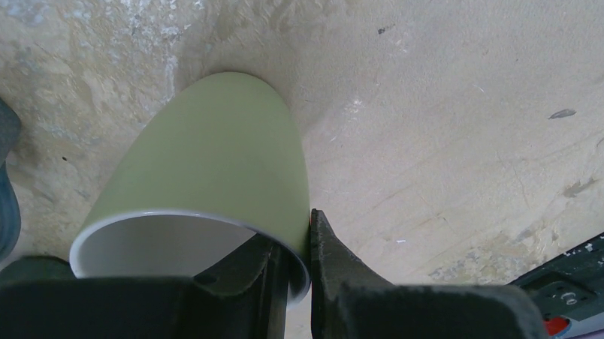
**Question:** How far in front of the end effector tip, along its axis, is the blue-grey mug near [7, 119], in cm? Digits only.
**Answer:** 5.7

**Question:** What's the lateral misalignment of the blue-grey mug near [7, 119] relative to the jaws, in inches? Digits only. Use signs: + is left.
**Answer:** 6.5

